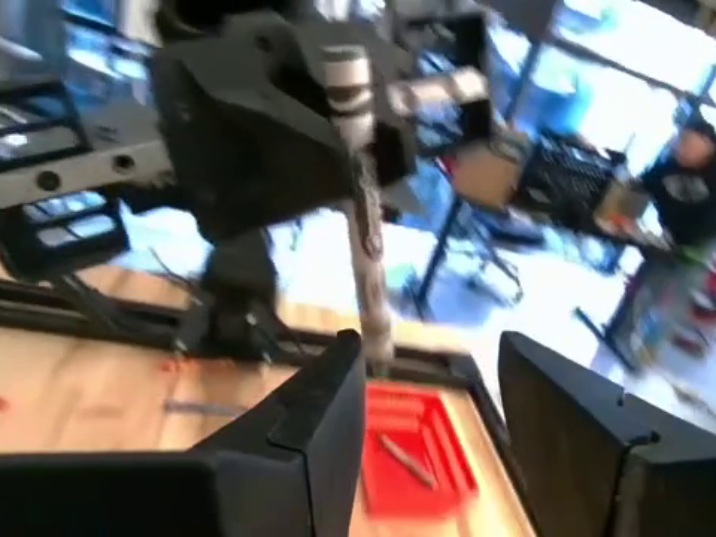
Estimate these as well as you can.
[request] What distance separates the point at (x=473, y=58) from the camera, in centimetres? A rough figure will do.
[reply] Around 19 cm.
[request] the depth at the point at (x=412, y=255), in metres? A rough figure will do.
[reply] I'd estimate 3.41 m.
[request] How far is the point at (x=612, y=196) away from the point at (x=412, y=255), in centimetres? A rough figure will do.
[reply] It's about 143 cm.
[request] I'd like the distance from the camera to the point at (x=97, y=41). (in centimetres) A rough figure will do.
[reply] 295 cm or so.
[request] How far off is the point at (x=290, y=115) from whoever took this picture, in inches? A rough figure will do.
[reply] About 5 in from the camera.
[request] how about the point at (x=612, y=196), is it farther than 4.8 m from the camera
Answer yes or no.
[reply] No
